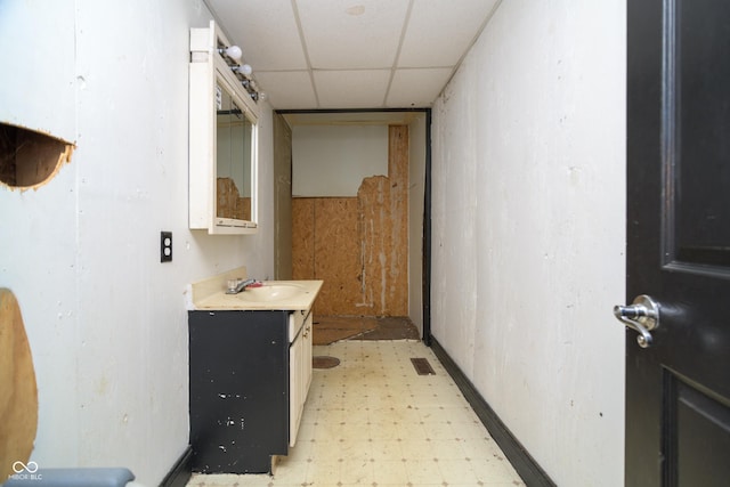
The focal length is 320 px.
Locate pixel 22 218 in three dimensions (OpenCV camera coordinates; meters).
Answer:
(-0.83, -0.06, 0.78)

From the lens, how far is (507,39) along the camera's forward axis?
5.53ft

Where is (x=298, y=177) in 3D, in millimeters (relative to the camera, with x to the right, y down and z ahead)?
(-942, -934, 4516)

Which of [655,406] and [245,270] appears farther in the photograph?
[245,270]

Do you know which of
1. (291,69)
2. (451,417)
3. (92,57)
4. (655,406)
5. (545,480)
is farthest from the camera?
(291,69)

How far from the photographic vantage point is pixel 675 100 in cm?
62

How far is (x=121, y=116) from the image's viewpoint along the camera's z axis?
3.63 feet

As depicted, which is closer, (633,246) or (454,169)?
(633,246)

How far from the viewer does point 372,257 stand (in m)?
4.59

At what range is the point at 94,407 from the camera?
99 centimetres

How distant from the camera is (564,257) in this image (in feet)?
4.07

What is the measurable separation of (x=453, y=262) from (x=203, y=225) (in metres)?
1.88

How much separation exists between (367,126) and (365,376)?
327cm

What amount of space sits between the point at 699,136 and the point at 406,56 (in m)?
2.08

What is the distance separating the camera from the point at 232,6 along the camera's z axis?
1.76m

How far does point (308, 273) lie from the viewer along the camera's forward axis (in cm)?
459

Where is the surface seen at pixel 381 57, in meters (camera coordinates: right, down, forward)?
(0.12, -1.33, 2.29)

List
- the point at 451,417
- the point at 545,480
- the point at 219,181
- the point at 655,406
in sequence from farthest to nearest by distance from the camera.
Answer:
the point at 451,417 → the point at 219,181 → the point at 545,480 → the point at 655,406

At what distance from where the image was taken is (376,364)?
293cm

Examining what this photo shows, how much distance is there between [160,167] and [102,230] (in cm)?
42

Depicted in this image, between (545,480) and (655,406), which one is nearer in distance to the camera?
(655,406)

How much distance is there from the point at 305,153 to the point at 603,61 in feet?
12.7

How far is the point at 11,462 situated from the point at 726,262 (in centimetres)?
148
